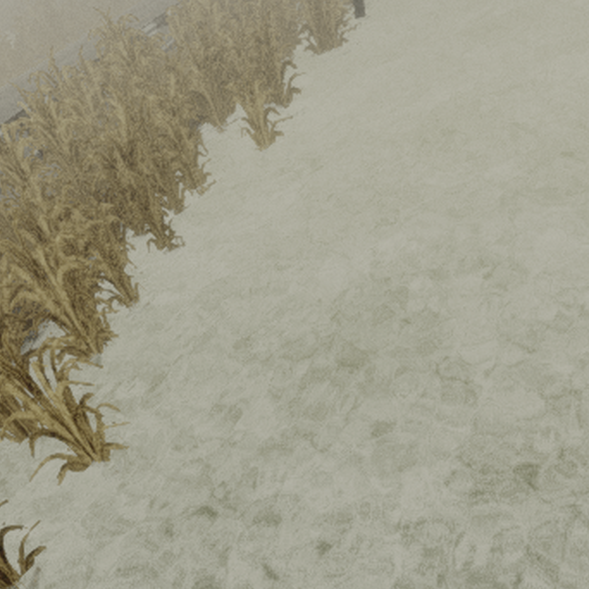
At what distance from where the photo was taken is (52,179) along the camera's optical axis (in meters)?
8.96

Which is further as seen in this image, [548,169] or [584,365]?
[548,169]

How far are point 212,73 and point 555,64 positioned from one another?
21.7 ft

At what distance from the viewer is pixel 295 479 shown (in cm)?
472

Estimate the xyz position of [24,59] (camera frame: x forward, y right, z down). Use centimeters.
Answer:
(2684, -1163, -985)

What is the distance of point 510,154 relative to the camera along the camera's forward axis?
8.66 meters

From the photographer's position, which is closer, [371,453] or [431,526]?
[431,526]

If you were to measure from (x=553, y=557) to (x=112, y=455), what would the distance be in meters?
4.03

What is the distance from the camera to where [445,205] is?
7.94m

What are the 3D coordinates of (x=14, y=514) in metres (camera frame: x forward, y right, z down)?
(5.29, -2.75, 2.18)

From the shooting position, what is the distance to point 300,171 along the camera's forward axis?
1024cm

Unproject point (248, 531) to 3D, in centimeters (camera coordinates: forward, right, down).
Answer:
(440, -39, 200)

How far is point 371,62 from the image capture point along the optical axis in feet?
47.3

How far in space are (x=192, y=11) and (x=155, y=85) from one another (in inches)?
134

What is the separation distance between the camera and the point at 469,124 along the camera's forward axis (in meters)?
9.92

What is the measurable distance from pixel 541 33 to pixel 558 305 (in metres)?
9.36

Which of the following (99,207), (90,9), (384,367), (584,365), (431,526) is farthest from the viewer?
(90,9)

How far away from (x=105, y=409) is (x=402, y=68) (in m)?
10.6

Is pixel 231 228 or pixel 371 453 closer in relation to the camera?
pixel 371 453

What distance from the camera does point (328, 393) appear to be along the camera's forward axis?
18.1ft

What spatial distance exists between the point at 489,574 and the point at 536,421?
1493 mm

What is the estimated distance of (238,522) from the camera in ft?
14.8

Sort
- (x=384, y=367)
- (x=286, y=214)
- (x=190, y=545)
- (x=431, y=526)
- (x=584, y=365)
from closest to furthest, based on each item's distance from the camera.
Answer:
(x=431, y=526)
(x=190, y=545)
(x=584, y=365)
(x=384, y=367)
(x=286, y=214)
